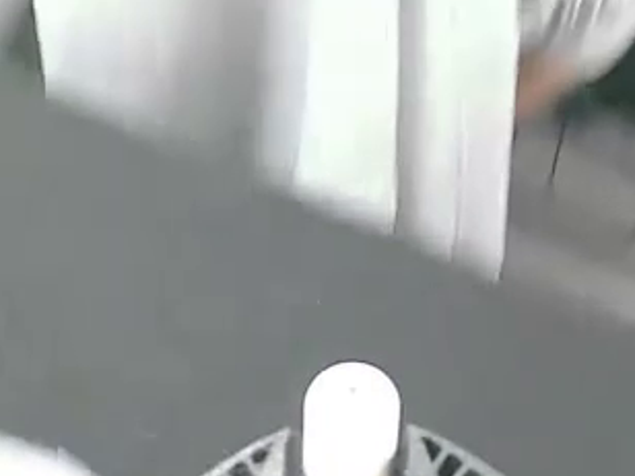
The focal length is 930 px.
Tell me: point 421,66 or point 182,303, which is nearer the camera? point 182,303
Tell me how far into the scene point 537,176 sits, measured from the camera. 1.523m
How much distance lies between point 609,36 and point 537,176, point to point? 0.522m
